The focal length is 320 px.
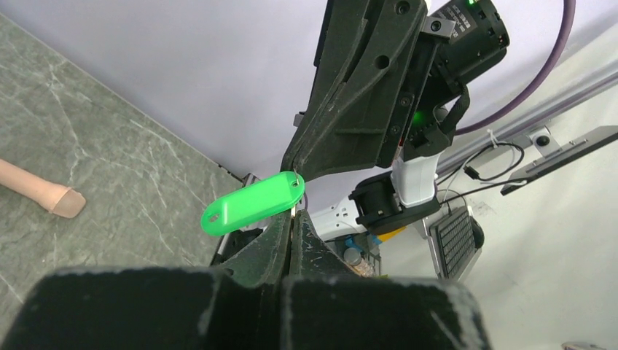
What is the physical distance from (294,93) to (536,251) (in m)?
1.15

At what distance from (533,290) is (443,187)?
1.04m

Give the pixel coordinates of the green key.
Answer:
(253, 203)

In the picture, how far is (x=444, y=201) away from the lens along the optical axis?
81.7cm

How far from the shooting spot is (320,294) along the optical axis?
0.03m

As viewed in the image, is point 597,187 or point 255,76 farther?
point 597,187

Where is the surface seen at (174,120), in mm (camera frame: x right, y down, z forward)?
(-342, -144, 803)

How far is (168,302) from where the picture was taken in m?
0.03

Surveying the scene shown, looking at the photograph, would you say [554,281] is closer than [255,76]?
No

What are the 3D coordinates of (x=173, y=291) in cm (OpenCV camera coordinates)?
(-1.4, 1.2, 3.3)

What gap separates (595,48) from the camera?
25.87 inches

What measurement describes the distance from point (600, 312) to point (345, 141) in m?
1.94

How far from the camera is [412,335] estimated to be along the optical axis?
0.03 meters

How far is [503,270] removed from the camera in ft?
4.35

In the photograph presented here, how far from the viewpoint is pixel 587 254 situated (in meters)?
1.18

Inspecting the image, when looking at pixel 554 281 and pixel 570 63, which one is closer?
pixel 570 63

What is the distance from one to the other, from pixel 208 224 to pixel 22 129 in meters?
0.64

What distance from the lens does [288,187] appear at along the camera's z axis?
134 mm
